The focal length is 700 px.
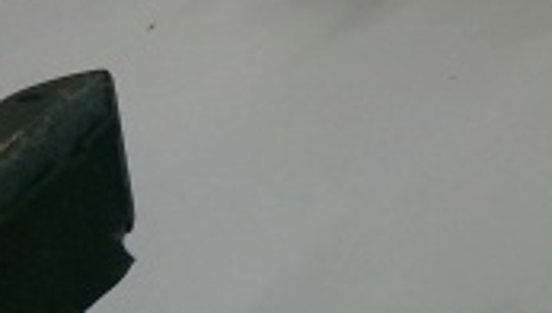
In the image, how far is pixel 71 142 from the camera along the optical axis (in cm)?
8.7

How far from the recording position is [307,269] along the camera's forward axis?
0.193m

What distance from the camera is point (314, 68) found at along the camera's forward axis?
262 mm

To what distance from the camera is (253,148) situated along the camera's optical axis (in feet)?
0.779

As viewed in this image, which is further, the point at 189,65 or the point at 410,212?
the point at 189,65

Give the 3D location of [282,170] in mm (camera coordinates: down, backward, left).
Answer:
(4, -225, -3)

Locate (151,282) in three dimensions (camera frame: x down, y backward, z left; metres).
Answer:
(0.035, -0.207, 0.034)

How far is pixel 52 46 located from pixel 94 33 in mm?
19

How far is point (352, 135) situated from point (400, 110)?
0.019m

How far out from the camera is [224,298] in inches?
7.67

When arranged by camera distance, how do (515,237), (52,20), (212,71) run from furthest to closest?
1. (52,20)
2. (212,71)
3. (515,237)

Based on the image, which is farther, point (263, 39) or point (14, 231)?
point (263, 39)

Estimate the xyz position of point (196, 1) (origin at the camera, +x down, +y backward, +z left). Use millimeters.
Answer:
(-71, -327, 35)

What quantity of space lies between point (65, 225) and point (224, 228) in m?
0.132

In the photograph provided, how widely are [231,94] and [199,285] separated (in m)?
0.087

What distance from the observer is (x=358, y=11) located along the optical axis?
283 millimetres

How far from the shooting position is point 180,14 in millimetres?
322

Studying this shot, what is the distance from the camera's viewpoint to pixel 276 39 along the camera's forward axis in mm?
284

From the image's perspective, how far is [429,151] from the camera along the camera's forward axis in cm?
21.2

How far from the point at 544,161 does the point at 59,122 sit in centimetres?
15.1

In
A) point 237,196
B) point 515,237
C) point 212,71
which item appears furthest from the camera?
point 212,71

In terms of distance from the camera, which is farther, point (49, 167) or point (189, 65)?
point (189, 65)

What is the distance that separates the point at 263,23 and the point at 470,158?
125mm
